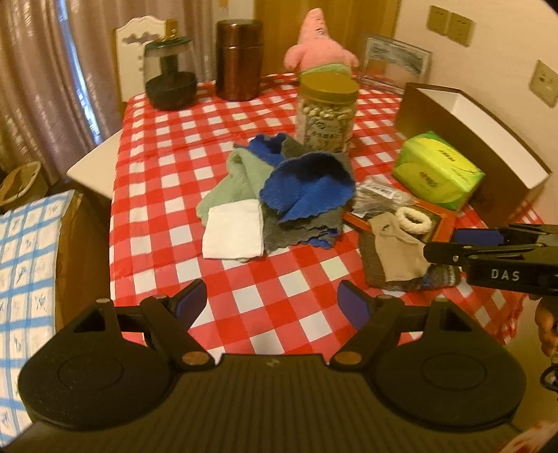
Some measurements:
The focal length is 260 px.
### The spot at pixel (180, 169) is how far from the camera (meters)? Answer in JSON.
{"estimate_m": 0.397}

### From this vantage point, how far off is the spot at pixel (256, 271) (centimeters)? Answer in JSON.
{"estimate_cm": 29.4}

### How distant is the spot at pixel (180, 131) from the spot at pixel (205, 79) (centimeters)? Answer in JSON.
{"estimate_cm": 110.4}

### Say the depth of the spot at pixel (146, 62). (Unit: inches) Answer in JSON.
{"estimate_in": 17.2}

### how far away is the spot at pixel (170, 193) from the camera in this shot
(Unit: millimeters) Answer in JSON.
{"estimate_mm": 362}

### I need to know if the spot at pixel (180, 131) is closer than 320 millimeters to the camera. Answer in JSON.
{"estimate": false}

